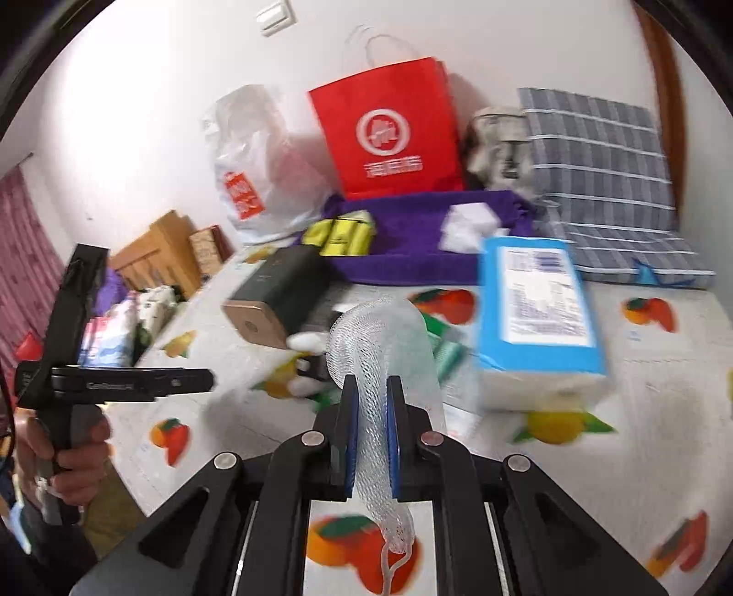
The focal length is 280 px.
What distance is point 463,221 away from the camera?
1.133 feet

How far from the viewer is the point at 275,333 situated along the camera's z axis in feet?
0.959

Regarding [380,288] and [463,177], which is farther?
[463,177]

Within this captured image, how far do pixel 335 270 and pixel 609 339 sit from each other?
12.85 inches

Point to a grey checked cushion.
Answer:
(600, 183)

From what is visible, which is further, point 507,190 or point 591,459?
point 507,190

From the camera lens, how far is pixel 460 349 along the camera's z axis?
24.1 centimetres

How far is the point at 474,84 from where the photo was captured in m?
0.381

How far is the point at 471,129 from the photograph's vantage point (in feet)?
1.303

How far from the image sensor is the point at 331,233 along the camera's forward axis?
1.376 feet

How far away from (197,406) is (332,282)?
0.236 m

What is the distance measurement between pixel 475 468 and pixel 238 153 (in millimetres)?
550

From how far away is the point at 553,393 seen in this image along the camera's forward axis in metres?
0.156

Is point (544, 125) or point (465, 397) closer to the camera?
point (465, 397)

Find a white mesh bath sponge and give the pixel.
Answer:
(380,348)

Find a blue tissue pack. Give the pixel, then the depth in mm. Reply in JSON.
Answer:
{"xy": [541, 316], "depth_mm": 173}

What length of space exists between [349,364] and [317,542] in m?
0.142

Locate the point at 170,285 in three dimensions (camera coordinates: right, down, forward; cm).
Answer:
(-94.0, -11.9, 106.7)

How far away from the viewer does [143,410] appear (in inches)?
11.21

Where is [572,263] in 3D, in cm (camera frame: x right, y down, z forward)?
(17.8, -4.3, 20.3)
